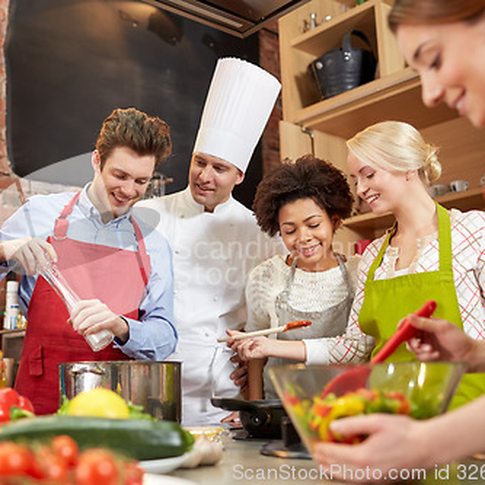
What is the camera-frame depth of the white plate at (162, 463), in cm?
77.4
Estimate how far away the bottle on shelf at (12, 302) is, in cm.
333.8
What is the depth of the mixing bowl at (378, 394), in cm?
75.0
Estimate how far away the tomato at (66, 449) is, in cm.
54.9
